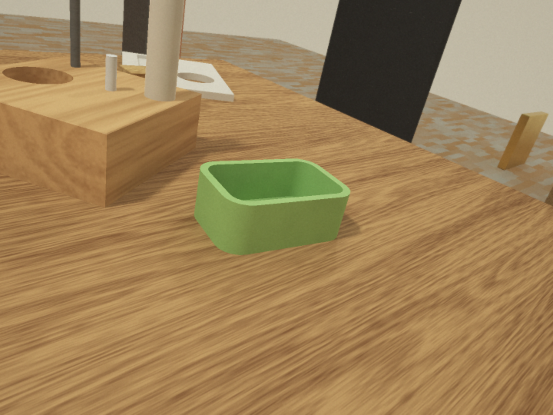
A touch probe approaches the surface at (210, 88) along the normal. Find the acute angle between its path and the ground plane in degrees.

89

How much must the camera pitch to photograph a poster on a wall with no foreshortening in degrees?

27

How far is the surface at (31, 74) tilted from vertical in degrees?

0

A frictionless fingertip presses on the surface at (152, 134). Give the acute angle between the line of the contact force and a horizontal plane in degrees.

0

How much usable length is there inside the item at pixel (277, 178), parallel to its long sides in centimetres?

7

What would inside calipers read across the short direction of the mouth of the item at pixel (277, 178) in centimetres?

4

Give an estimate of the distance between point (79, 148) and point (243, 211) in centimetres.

9

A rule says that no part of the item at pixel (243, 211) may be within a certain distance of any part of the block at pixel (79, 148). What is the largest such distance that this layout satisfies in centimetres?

4

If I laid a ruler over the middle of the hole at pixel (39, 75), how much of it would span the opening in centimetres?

4

